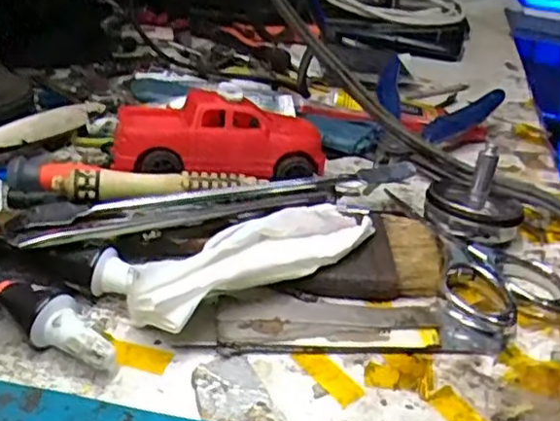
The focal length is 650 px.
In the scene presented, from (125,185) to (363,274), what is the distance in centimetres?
10.2

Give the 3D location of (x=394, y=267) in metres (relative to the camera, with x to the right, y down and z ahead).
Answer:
(0.043, 0.021, 0.243)

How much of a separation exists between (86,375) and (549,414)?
0.451 ft

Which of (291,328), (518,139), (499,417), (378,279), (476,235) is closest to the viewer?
(499,417)

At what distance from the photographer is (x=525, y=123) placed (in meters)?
0.410

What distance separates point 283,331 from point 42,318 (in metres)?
0.074

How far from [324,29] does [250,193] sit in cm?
32.8

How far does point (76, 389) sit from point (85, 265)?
0.045m

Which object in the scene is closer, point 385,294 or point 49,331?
point 49,331

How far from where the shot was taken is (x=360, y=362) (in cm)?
21.0

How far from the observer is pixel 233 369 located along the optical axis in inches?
8.06

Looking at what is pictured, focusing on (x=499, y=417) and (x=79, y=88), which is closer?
(x=499, y=417)

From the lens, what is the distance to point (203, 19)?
566 mm

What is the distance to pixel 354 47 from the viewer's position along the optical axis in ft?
1.864

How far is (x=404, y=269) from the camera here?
9.43 inches

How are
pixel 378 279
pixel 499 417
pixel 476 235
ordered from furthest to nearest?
1. pixel 476 235
2. pixel 378 279
3. pixel 499 417

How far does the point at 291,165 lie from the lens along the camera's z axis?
0.292m

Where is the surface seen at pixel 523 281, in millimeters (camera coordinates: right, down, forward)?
(95, 28, 255)

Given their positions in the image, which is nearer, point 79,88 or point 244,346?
point 244,346

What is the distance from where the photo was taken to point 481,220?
0.872 ft

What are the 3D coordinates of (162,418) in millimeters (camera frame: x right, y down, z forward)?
(-33, 58, 184)

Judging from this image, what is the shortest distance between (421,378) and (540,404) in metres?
0.035

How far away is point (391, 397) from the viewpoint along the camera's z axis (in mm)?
198
